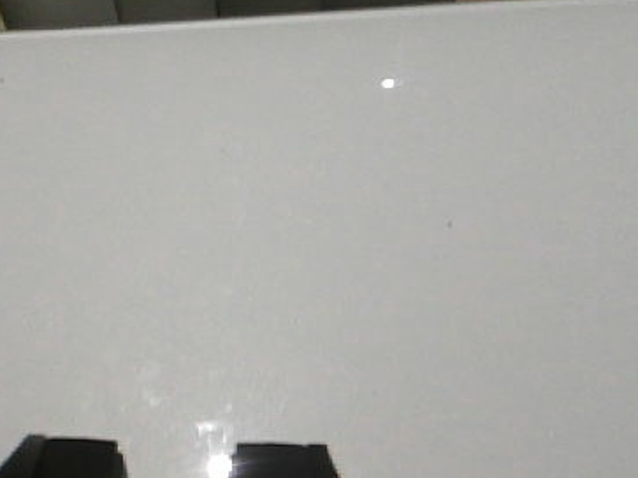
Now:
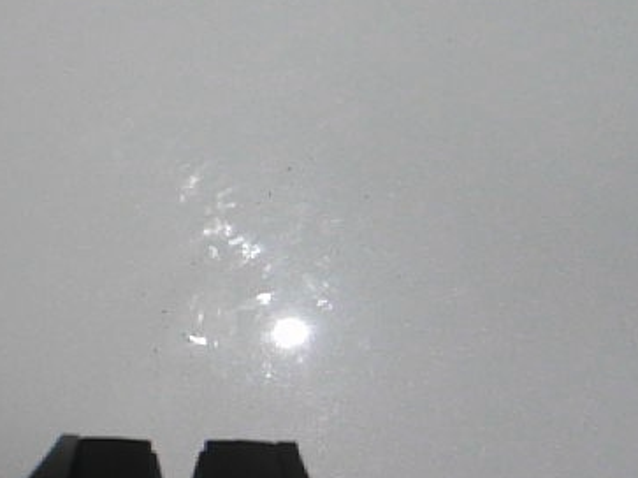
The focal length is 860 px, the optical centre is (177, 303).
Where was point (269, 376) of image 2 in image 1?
out of view
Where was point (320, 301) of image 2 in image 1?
out of view
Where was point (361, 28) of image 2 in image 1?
[292, 361]
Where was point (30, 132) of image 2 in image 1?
out of view
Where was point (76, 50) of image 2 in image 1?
[21, 348]
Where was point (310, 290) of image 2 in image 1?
out of view
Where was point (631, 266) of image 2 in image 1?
out of view
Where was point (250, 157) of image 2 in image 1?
out of view
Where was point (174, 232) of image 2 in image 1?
out of view
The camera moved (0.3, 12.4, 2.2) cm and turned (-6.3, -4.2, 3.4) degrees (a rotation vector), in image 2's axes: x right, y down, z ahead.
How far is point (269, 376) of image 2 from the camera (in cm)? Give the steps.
Match in image 1: out of view, so can't triangulate
Depth by eye ≈ 37.1 cm
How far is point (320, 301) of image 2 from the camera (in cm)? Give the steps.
Match in image 1: out of view, so can't triangulate
Depth by eye ≈ 38.7 cm
